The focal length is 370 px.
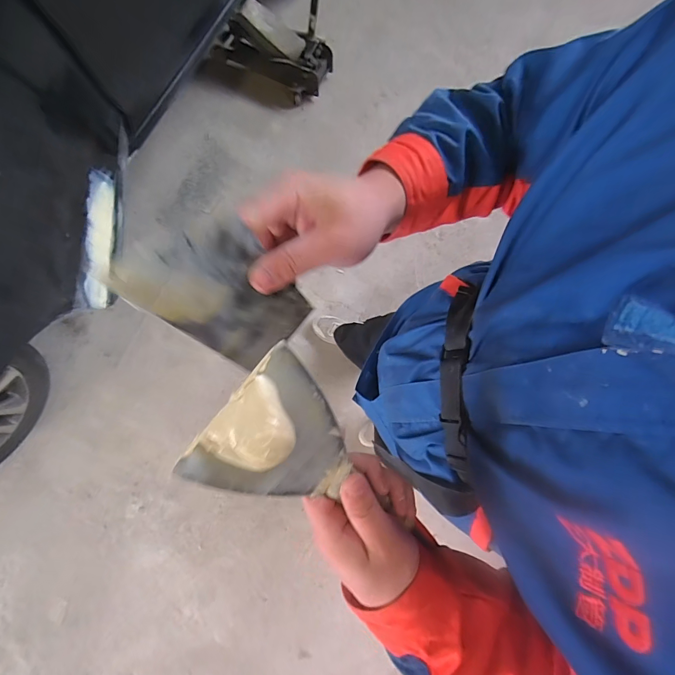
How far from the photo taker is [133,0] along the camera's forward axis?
4.684 feet

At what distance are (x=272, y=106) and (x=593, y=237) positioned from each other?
2.010 metres

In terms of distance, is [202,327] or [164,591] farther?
[164,591]

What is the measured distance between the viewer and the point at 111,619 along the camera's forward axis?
1231 mm

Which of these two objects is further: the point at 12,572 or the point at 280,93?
the point at 280,93

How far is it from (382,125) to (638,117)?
1911 mm

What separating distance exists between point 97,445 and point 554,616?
1.682m

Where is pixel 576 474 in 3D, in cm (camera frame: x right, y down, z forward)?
(13.8, 8.0, 21.3)

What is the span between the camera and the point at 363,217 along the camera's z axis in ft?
0.830

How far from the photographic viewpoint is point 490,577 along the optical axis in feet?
1.102

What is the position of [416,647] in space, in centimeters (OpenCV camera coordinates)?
(5.9, 23.1, 27.5)

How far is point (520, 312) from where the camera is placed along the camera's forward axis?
29.4cm

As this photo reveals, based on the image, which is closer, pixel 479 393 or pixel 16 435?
pixel 479 393

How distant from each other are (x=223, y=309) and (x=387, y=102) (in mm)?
2050

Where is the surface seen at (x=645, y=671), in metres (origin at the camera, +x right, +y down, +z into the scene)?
(0.165, 0.179, 0.197)

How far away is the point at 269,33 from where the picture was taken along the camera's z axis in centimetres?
168.7

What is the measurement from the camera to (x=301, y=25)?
5.502 feet

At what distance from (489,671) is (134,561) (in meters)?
1.392

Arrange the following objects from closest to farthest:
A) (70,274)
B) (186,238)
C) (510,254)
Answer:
1. (186,238)
2. (510,254)
3. (70,274)

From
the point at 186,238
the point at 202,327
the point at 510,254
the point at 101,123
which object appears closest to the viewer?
the point at 186,238

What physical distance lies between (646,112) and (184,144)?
188.6 cm

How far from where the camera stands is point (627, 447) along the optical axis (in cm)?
19.1

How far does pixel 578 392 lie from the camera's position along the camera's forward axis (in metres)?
0.220
